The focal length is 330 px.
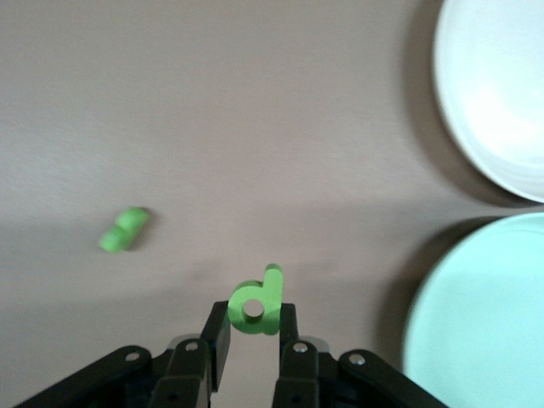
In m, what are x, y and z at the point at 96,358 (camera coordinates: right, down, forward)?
(-0.119, 0.101, 0.218)

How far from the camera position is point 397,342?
0.800 feet

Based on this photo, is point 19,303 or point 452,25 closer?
point 19,303

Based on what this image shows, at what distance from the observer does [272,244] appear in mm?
231

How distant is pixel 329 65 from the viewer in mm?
233

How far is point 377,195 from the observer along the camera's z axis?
0.785ft

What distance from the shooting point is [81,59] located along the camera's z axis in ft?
0.70

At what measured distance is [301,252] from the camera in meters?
0.23

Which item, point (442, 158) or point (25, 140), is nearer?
point (25, 140)

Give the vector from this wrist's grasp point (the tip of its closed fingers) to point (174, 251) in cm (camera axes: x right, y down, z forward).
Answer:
(-5.7, -3.3, 5.9)

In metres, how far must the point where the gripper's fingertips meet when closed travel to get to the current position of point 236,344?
0.07

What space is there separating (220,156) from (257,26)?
9.4 centimetres

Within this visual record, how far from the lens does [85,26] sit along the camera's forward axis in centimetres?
21.3

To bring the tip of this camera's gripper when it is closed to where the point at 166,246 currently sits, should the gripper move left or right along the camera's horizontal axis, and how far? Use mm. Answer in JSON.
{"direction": "left", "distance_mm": 63}

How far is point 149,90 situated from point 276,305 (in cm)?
16.4

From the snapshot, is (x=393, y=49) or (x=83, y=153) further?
(x=393, y=49)

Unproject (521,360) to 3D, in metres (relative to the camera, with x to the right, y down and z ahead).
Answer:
(0.186, 0.116, 0.247)

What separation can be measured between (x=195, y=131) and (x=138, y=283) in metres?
0.11

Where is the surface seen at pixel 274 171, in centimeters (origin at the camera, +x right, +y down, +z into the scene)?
(0.0, -2.5, 23.0)

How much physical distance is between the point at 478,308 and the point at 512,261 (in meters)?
0.04

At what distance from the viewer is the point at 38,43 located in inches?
8.27

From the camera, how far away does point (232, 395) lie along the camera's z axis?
0.23 m

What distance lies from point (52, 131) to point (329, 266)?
20.7cm

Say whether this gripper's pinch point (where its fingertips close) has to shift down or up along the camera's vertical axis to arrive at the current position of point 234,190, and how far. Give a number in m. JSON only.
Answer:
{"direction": "up", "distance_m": 0.074}

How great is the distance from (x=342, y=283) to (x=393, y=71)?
158mm
